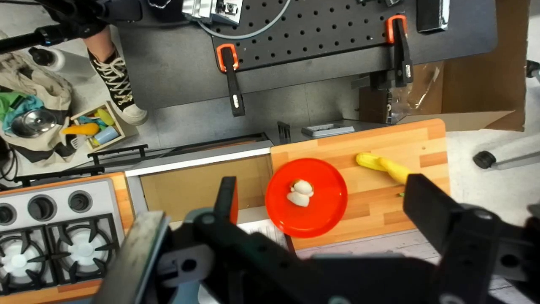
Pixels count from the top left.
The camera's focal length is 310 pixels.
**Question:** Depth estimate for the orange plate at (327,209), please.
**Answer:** It's about 71.4 cm away.

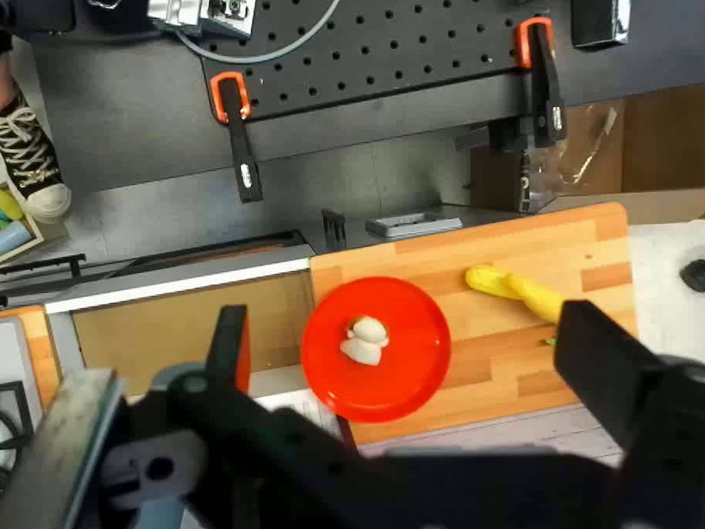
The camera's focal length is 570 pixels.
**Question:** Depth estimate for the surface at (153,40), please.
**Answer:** It's about 47.2 cm away.

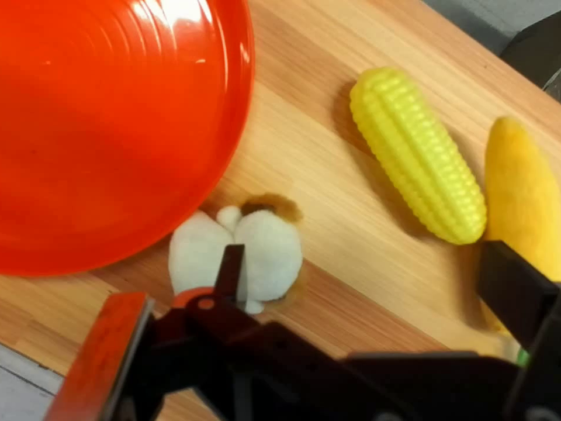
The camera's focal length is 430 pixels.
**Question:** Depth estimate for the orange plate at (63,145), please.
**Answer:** It's about 20.7 cm away.

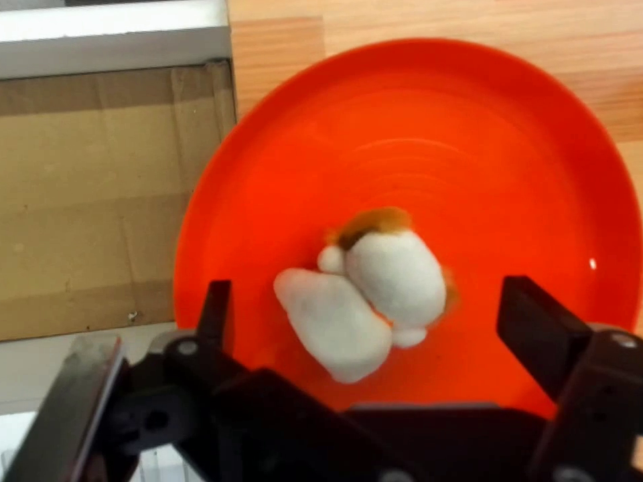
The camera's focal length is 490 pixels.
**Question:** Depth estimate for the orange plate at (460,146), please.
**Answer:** It's about 21.2 cm away.

